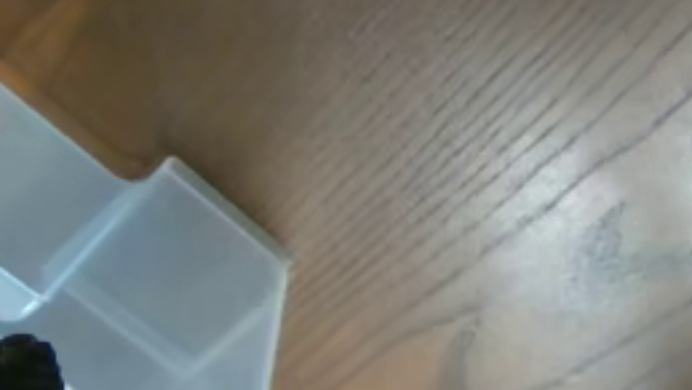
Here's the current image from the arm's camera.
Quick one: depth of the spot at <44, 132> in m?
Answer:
0.336 meters.
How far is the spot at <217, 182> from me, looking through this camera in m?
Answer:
0.337 meters.
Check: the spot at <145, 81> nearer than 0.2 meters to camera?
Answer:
No.
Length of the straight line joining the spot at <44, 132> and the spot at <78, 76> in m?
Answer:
0.028 meters.
